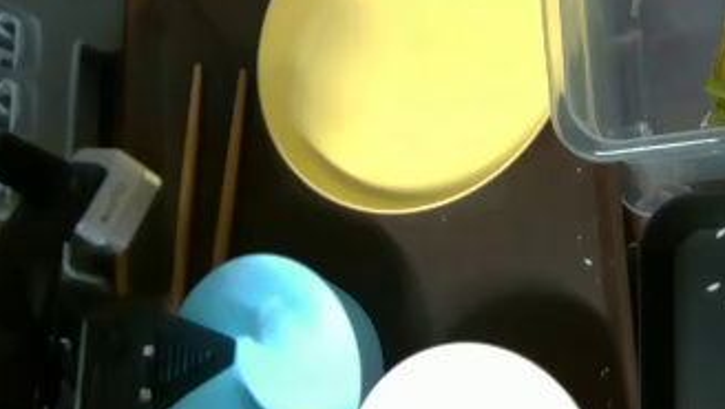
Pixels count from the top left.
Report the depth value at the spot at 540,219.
345 millimeters
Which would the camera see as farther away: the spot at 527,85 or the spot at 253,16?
the spot at 253,16
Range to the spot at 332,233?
406 millimeters
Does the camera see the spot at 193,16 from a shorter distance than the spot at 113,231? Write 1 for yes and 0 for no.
0
